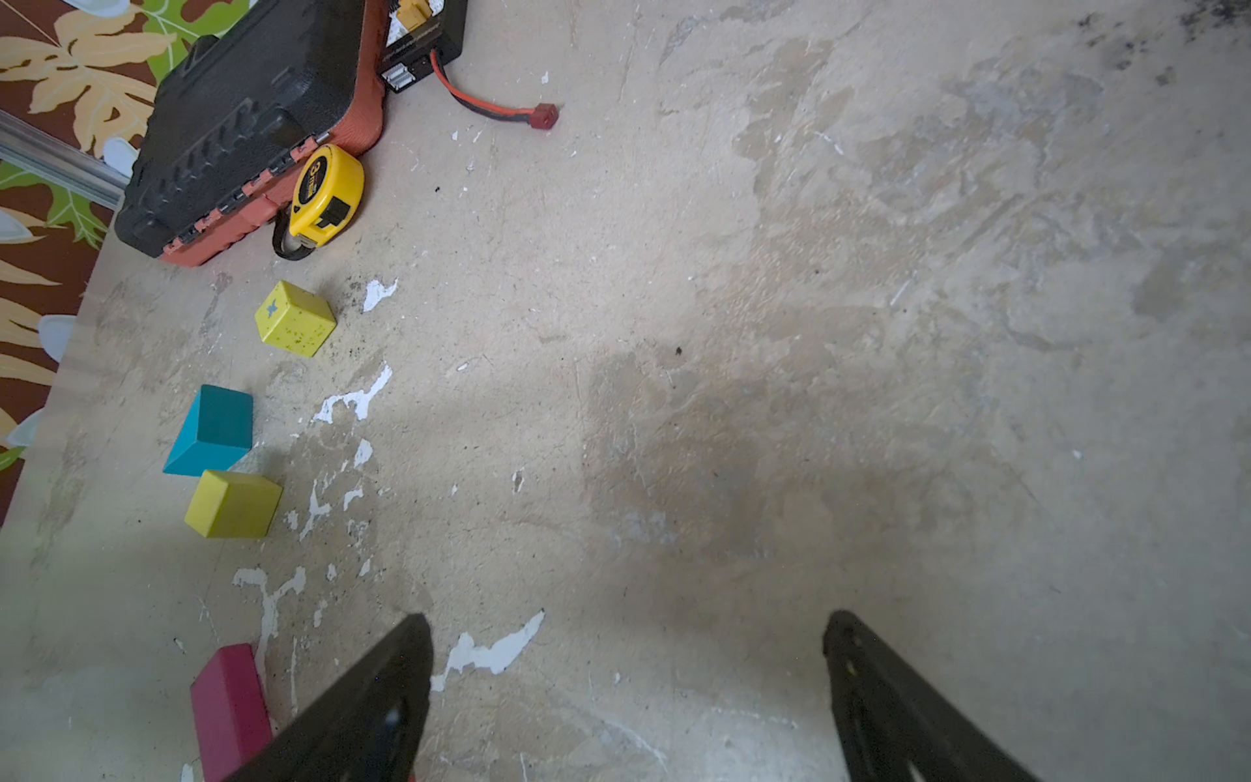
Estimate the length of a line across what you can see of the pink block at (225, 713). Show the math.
Actual size ≈ 3.8 cm
Endpoints: (194, 719), (265, 706)
Size in pixels = √((265 − 194)² + (719 − 706)²) = 72 px
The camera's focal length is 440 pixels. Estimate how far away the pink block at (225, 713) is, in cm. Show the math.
Depth = focal length × actual size ÷ size in pixels = 440 × 3.8 ÷ 72 = 23.2 cm
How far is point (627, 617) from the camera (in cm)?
16.3
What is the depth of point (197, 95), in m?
0.37
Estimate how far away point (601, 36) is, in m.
0.25
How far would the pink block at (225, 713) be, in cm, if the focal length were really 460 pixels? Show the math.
Depth = focal length × actual size ÷ size in pixels = 460 × 3.8 ÷ 72 = 24.3 cm
